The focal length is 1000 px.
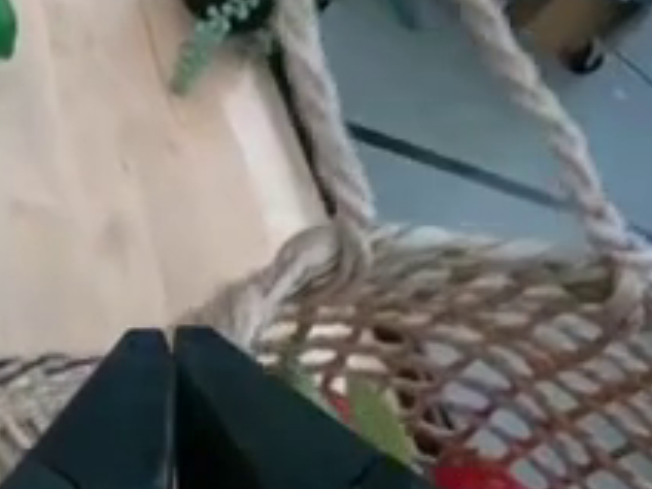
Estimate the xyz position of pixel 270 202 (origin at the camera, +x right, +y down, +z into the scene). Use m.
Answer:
(-0.039, -0.028, 0.670)

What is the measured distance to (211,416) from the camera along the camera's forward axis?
0.278ft

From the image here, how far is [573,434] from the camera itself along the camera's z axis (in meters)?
0.466

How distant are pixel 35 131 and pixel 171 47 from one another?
181 millimetres

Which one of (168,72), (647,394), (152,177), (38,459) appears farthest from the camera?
(168,72)

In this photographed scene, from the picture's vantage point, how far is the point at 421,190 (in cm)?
270.4

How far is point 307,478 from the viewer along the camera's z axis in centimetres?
7.3

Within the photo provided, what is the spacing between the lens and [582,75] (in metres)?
3.901

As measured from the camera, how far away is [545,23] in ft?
11.982

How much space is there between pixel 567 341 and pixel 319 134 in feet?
0.636

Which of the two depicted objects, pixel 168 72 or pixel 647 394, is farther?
pixel 168 72

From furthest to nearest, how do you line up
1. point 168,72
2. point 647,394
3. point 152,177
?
point 168,72, point 152,177, point 647,394

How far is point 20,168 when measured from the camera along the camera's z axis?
1.740 feet

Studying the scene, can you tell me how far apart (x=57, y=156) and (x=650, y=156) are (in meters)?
3.486

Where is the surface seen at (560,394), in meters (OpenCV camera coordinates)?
(0.100, 0.066, 0.490)

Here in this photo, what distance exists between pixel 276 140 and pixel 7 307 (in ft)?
0.989

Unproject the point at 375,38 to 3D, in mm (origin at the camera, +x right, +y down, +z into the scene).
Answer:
(133, -618, 3102)

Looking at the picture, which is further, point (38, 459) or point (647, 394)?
point (647, 394)

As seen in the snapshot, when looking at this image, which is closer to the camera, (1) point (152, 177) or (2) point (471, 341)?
(2) point (471, 341)

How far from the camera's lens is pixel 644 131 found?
3928 millimetres

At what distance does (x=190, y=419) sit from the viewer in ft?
0.287

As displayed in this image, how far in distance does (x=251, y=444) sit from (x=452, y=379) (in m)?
0.400

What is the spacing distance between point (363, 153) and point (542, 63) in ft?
4.371
